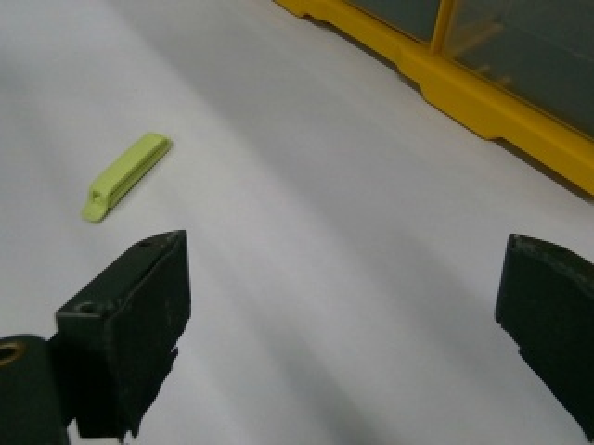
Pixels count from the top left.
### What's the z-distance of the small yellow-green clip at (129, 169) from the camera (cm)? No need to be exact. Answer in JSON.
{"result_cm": 23}

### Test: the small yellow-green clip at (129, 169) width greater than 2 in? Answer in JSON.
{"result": false}

